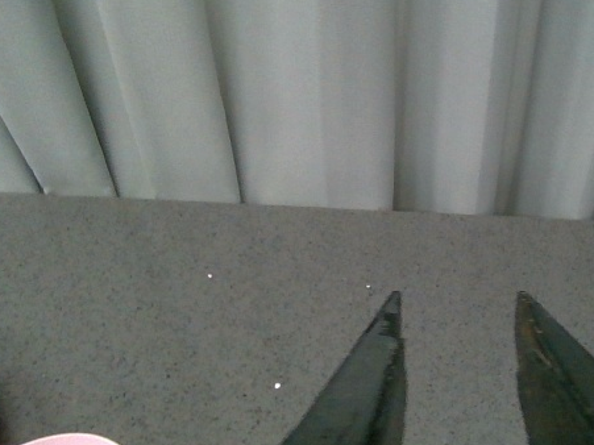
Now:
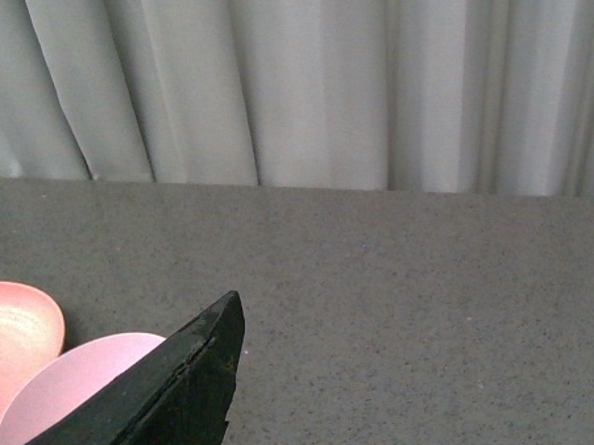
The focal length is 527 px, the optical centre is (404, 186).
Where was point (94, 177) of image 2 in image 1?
[44, 190]
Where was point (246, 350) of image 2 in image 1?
[225, 440]
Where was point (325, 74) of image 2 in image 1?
[322, 75]
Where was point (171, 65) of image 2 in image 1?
[132, 62]
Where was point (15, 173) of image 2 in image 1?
out of view
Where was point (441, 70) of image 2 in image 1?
[463, 73]
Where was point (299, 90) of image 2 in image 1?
[290, 93]
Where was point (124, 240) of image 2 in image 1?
[76, 276]
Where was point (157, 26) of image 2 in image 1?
[112, 15]
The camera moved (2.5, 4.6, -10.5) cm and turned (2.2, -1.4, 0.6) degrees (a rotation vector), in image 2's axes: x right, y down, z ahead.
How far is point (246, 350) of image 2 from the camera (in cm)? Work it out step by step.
Same point in image 1: (225, 440)
Lens distortion: small
With the camera's turn undone = (225, 440) rotated by (-2.2, 1.4, -0.6) degrees = (239, 465)
Parallax in y = 465 - 350 = 115 px
Pixels from centre = 465 - 186 = 279 px
Depth = (focal length * move down - pixels from centre * move ahead) / parallax = (527 * 4.6 - 279 * (-10.5)) / 115 = (2424.2 - (-2929.5)) / 115 = 5353.7 / 115 = 46.6 cm
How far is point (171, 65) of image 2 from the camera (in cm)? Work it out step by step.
Same point in image 1: (132, 62)
Lens distortion: small
With the camera's turn undone = (132, 62) rotated by (-2.2, 1.4, -0.6) degrees = (149, 87)
Parallax in x = 149 - 171 = -22 px
Pixels from centre = 149 - 404 = -255 px
Depth = (focal length * move right - pixels from centre * move ahead) / parallax = (527 * 2.5 - (-255) * (-10.5)) / (-22) = (1317.5 - 2677.5) / (-22) = -1360 / (-22) = 61.8 cm
